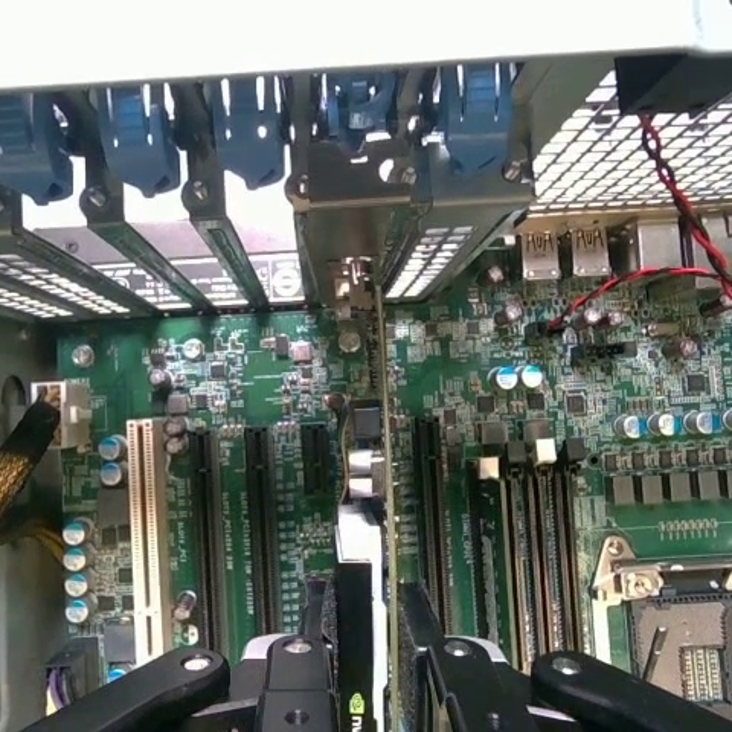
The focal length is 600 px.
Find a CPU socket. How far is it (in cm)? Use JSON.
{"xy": [706, 642], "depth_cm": 21.6}
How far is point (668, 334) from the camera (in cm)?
22.5
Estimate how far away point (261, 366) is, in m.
0.225
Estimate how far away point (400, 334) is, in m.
0.226
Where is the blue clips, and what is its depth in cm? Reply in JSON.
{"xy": [247, 130], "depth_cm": 10.5}
